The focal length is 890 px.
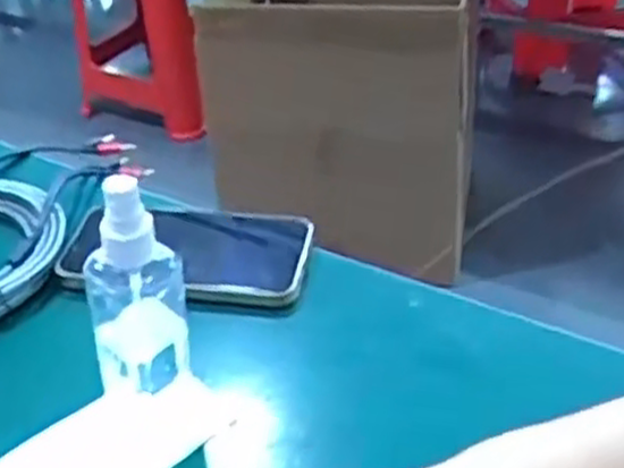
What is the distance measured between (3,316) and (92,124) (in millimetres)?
1709

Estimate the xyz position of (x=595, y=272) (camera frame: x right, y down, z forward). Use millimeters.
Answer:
(473, 64, 1531)

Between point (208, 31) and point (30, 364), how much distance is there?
3.419ft

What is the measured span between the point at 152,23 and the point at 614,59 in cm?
102.0

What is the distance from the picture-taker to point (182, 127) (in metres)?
2.222

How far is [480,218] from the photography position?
2089mm

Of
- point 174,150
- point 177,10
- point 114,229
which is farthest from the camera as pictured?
point 174,150

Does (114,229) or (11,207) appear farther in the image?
(11,207)

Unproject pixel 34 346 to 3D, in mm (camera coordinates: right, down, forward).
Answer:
(-159, 64, 503)

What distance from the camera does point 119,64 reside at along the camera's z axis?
249.4 cm

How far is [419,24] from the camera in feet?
4.341

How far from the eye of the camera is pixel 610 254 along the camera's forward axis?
60.96 inches

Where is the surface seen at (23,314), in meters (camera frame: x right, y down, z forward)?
(-0.168, 0.047, 0.511)

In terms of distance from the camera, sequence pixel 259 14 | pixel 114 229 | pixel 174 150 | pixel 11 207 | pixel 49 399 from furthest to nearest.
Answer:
pixel 174 150, pixel 259 14, pixel 11 207, pixel 49 399, pixel 114 229

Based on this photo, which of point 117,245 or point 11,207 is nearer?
point 117,245

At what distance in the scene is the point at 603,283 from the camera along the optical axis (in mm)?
1536

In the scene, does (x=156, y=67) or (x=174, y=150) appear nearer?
(x=156, y=67)

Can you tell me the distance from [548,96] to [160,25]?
882 mm

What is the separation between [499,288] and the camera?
1561mm

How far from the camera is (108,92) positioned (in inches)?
82.01

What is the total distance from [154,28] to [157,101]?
195 millimetres

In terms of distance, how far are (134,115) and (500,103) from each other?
0.869 meters

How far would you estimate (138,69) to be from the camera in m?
2.533
